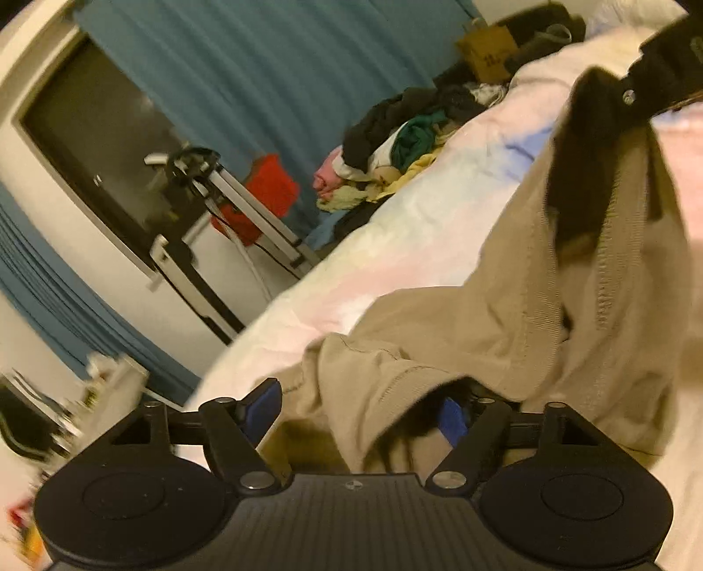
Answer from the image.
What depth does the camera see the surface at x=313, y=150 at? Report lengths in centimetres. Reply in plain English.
The surface at x=313, y=150 is at a depth of 142.0 centimetres.
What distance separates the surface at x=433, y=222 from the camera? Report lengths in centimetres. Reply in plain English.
The surface at x=433, y=222 sits 39.0 centimetres from the camera.
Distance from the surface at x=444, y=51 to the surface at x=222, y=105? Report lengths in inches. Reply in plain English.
The straight-line distance between the surface at x=222, y=105 and the surface at x=444, y=51 is 45.2 inches.
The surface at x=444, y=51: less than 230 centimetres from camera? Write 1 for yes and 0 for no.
1
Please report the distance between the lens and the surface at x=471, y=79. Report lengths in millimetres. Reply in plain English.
Seen from the camera, the surface at x=471, y=79 lies at a depth of 1328 millimetres.
